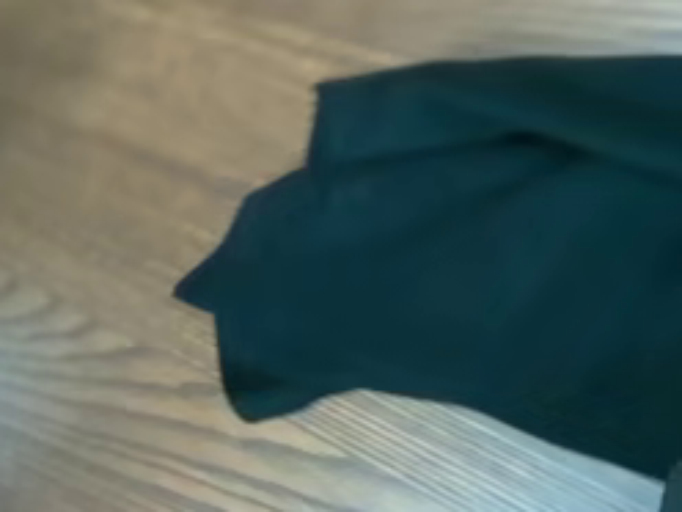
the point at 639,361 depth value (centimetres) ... 31.2
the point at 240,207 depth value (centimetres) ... 40.3
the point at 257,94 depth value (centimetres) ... 40.5
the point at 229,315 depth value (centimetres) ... 40.5
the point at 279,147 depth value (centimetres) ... 39.9
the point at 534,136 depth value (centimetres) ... 33.4
